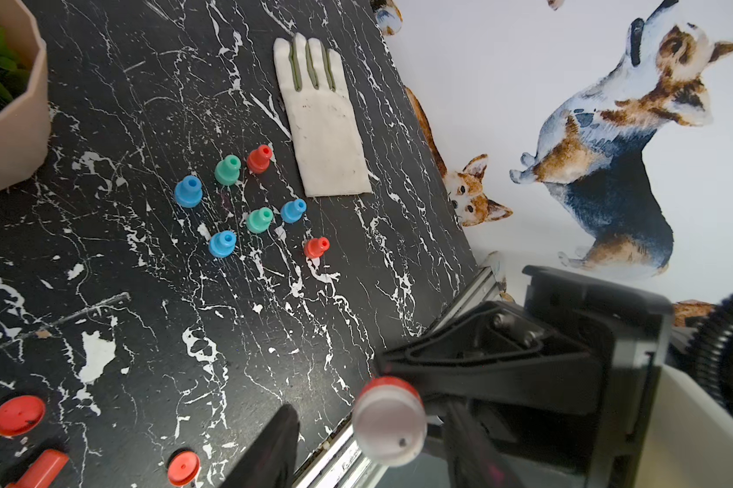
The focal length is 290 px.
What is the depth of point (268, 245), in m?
0.380
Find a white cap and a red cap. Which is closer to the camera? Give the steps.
White cap: at (389, 415), depth ≈ 9.9 cm
Red cap: at (259, 156), depth ≈ 36.2 cm
Compare the depths: 9.9 < 36.2
Closer to the camera: white cap
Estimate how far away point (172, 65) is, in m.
0.351
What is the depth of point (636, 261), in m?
0.519
